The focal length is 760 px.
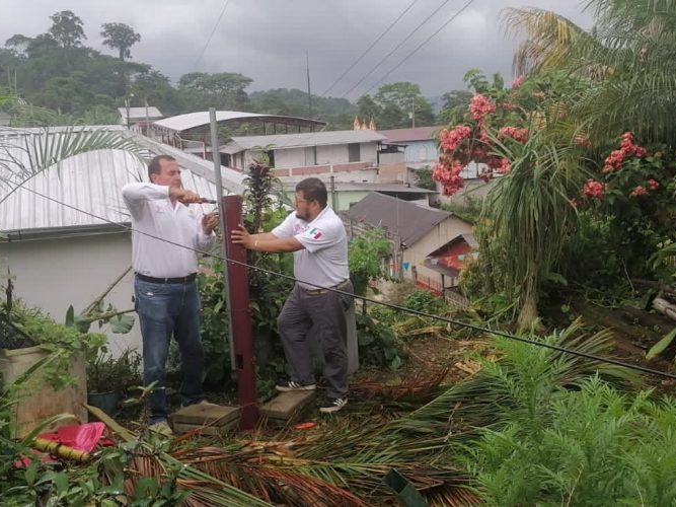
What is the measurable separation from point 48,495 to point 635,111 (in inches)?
194

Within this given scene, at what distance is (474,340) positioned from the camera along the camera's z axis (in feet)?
22.4

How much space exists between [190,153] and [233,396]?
31.9 ft

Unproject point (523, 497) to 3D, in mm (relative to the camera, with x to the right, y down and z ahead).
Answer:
(587, 771, 2399)

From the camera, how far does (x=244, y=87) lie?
2689 centimetres

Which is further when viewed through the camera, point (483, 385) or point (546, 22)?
point (546, 22)

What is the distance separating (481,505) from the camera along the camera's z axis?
2683 millimetres

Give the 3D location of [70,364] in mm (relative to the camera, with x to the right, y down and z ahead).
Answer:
(-1516, 629, 4329)

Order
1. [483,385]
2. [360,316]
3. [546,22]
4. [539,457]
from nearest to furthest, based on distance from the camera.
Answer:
1. [539,457]
2. [483,385]
3. [360,316]
4. [546,22]

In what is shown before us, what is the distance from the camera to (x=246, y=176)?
572 cm

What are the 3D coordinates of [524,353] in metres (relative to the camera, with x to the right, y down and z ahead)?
(0.70, 0.37, 2.83)

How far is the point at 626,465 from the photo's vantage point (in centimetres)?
231

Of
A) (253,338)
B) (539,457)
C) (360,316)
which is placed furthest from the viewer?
(360,316)

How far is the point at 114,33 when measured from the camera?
33415 mm

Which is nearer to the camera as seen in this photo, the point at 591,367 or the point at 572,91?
the point at 591,367

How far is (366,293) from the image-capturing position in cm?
659

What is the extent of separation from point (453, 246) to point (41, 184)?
830cm

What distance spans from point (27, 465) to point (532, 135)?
5297mm

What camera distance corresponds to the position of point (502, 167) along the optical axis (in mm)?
7331

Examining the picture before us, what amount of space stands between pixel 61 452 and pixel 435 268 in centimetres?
1052

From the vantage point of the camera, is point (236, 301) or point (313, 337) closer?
point (236, 301)

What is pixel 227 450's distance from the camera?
3638 millimetres

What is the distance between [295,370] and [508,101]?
13.5ft
